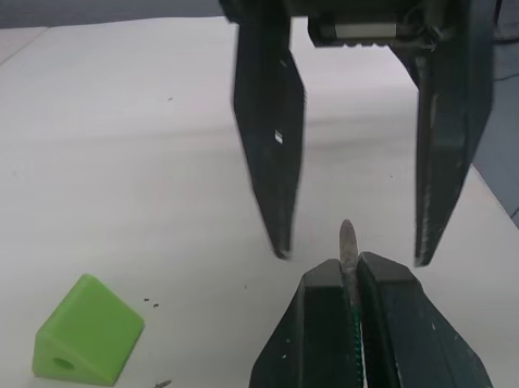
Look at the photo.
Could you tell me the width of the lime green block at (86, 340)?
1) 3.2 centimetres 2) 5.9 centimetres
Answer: 1)
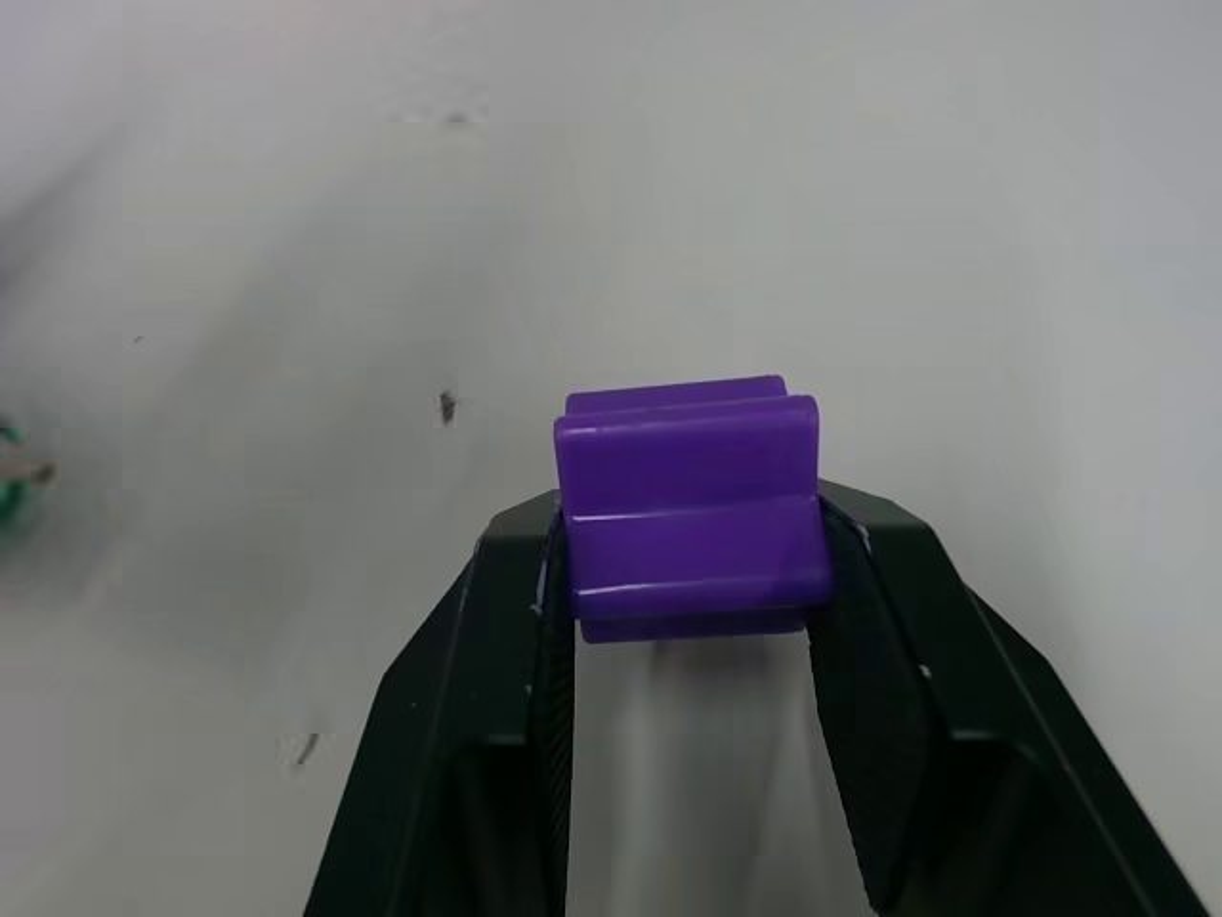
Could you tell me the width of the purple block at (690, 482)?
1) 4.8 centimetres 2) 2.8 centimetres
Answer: 2)
